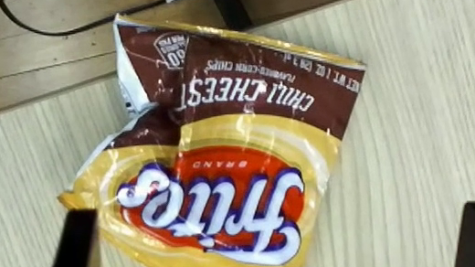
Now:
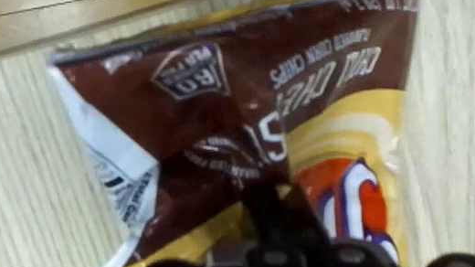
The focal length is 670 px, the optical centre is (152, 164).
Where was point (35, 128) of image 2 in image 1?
[22, 159]
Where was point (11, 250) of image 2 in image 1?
[8, 243]
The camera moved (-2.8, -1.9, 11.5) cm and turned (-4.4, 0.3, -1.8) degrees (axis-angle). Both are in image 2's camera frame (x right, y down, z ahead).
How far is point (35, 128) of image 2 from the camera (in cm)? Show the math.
Match in image 1: (22, 159)
Lens distortion: small
Corrected for the turn = (22, 159) rotated by (4.4, -0.3, 1.8) degrees = (19, 103)
Disparity in y = 103 - 128 = -25 px
Pixels from centre = 103 - 164 = -61 px
Depth = (focal length * move down - pixels from centre * move ahead) / disparity = (670 * (-1.9) - (-61) * 11.5) / (-25) = (-1273 - (-701.5)) / (-25) = -571.5 / (-25) = 22.9 cm
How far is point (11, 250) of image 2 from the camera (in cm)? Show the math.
Match in image 1: (8, 243)
Lens distortion: small
Corrected for the turn = (8, 243) rotated by (4.4, -0.3, 1.8) degrees = (4, 187)
Disparity in y = 187 - 250 = -63 px
Pixels from centre = 187 - 164 = 23 px
Depth = (focal length * move down - pixels from centre * move ahead) / disparity = (670 * (-1.9) - 23 * 11.5) / (-63) = (-1273 - 264.5) / (-63) = -1537.5 / (-63) = 24.4 cm
